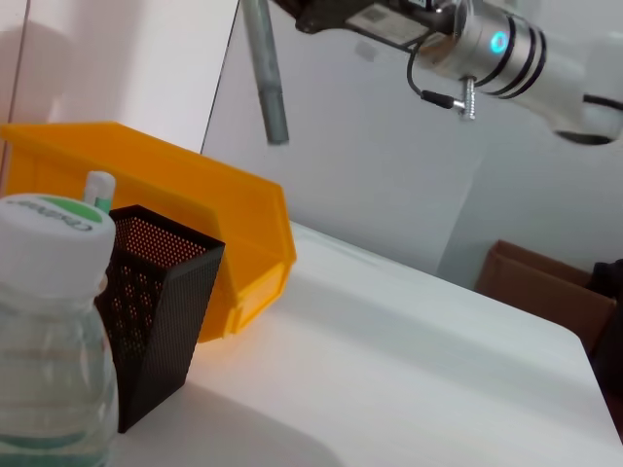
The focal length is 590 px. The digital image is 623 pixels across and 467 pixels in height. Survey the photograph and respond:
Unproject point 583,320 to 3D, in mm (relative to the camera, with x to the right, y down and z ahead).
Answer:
(1151, 349, 2475)

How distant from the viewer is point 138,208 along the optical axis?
1.300ft

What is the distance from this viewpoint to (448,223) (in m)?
0.86

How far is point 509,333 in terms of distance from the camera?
27.93 inches

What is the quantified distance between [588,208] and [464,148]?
214.3 centimetres

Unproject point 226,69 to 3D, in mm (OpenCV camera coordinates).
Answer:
(-117, -248, 885)

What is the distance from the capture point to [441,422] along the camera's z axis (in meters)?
0.47

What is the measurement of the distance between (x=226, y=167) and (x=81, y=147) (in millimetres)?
126

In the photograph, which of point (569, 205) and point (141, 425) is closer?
point (141, 425)

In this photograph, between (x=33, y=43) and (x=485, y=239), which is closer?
(x=33, y=43)

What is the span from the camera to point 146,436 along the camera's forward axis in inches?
13.87

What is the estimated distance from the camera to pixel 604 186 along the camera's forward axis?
264.7 cm

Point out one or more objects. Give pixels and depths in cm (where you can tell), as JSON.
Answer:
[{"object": "cardboard box", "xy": [545, 298], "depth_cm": 250.4}, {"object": "grey art knife", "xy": [266, 67]}]

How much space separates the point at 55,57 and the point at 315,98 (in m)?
0.40

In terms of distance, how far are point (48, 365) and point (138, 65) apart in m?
0.57

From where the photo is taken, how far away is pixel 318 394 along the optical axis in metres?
0.45

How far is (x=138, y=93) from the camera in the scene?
69.3 centimetres

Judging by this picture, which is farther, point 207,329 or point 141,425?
point 207,329
